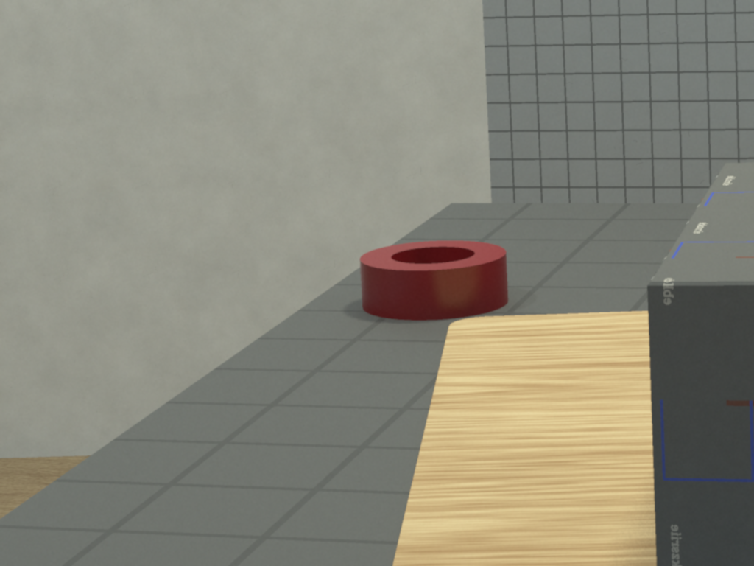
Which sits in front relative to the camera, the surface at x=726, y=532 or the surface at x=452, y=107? surface at x=726, y=532
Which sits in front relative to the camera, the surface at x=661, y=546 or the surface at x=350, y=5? surface at x=661, y=546
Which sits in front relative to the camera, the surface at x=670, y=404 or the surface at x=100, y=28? surface at x=670, y=404
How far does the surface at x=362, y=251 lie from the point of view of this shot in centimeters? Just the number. 312
